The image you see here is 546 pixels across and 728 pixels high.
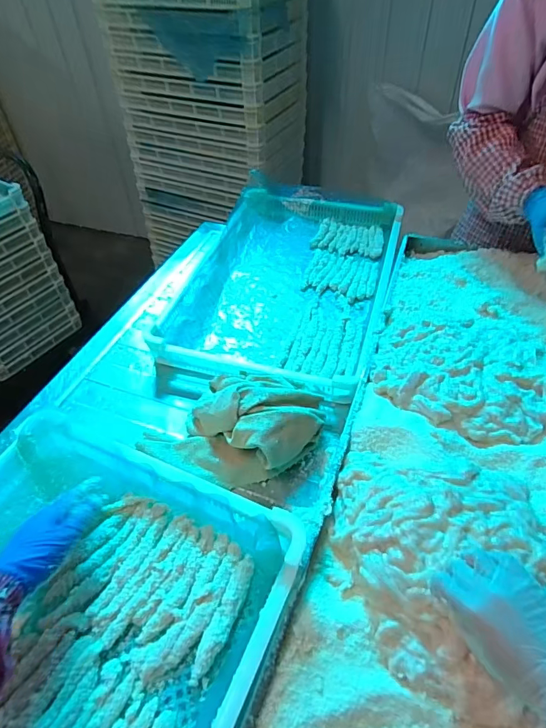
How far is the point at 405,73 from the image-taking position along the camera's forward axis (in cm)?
165.4

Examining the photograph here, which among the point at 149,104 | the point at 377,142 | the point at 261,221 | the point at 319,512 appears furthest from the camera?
the point at 377,142

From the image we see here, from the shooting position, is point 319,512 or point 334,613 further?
point 319,512

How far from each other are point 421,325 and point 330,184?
62.16 inches

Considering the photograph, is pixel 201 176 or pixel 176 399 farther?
pixel 201 176

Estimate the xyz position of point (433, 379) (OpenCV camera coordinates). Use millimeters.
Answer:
(223, 21, 615)

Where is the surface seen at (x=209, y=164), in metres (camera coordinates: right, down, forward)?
(-0.234, -0.742, 1.644)

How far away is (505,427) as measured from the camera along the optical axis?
56.3 centimetres

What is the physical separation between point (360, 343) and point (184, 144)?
122.0 centimetres

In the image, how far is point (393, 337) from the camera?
0.710m

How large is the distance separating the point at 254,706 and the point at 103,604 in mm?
180

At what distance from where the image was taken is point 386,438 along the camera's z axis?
578 mm

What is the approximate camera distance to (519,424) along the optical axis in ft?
1.841

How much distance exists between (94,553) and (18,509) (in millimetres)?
116

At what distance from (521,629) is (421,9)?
1.877 metres

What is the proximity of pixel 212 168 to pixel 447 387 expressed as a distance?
4.509 ft

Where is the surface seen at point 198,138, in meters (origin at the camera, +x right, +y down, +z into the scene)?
(-0.268, -0.807, 1.587)

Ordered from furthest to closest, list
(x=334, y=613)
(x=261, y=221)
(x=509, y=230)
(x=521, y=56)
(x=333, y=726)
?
1. (x=261, y=221)
2. (x=509, y=230)
3. (x=521, y=56)
4. (x=334, y=613)
5. (x=333, y=726)

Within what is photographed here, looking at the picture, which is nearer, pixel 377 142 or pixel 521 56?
pixel 521 56

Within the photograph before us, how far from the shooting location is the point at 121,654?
1.420 ft

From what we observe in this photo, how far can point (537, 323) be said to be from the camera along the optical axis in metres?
0.720

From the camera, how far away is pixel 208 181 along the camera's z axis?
1.696 metres

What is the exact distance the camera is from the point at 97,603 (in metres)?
0.459
